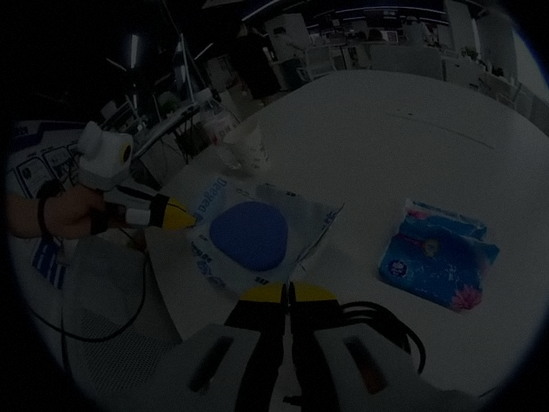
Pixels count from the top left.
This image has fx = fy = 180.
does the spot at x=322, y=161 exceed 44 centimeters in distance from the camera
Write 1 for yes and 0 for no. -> 0
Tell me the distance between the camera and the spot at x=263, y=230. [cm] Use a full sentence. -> The depth of the spot at x=263, y=230 is 17.8 centimeters.
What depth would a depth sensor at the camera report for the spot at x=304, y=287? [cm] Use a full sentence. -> From where the picture was taken, the spot at x=304, y=287 is about 9.7 centimeters away.
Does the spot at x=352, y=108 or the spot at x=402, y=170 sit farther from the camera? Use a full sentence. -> Ranking the spot at x=352, y=108 and the spot at x=402, y=170 by depth, the farther comes out as the spot at x=352, y=108.
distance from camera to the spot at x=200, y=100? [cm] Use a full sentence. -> The depth at the spot at x=200, y=100 is 26.8 centimeters.
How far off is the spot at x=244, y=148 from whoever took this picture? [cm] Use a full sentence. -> From the viewpoint of this photo, the spot at x=244, y=148 is 27.8 centimeters away.
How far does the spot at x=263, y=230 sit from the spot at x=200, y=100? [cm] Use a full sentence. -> The actual distance between the spot at x=200, y=100 and the spot at x=263, y=230 is close to 26.4 centimeters.
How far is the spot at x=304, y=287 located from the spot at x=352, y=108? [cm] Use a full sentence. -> As the crow flies, the spot at x=304, y=287 to the spot at x=352, y=108 is 45.8 centimeters.
